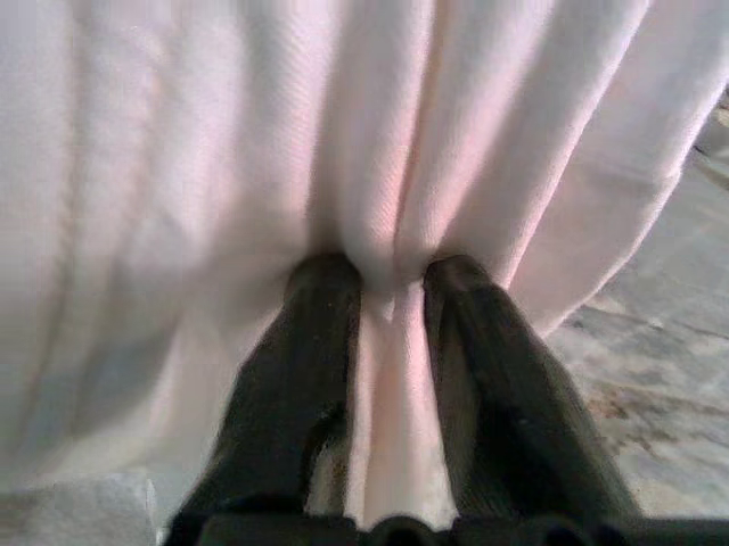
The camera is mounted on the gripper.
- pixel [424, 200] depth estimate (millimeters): 82
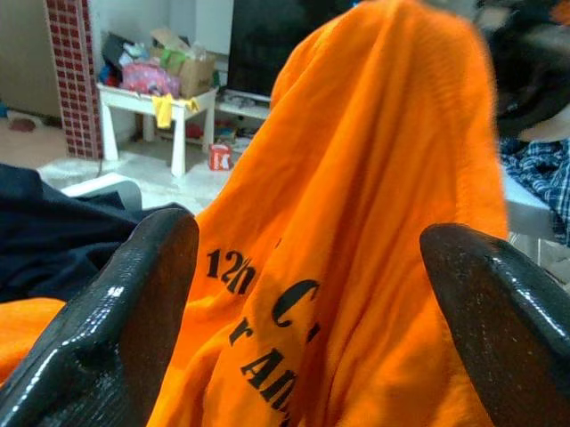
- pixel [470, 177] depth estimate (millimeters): 129
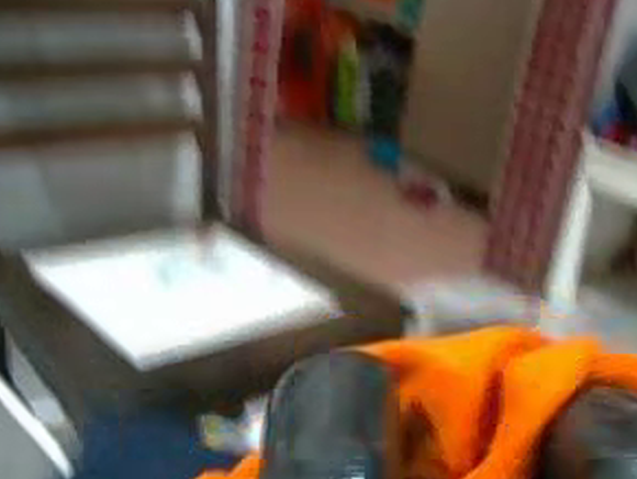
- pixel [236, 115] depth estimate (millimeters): 1391
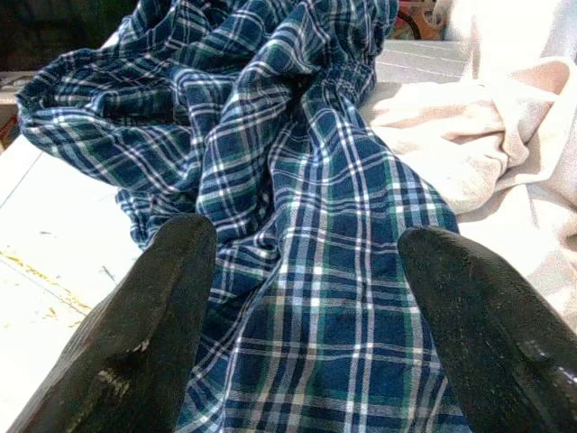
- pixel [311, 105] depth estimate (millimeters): 203
